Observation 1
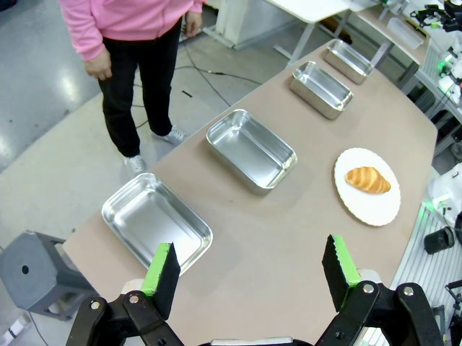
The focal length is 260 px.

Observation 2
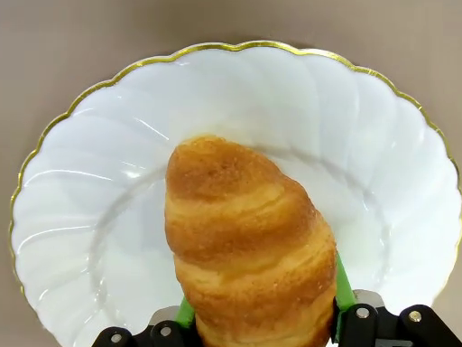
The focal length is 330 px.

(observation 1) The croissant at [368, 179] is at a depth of 23.3 inches.
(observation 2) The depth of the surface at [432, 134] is 4.4 inches.
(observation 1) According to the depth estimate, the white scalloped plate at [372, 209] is 23.4 inches from the camera.
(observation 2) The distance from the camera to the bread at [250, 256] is 3.8 inches.
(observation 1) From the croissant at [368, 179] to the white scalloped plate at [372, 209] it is 3.0 inches.
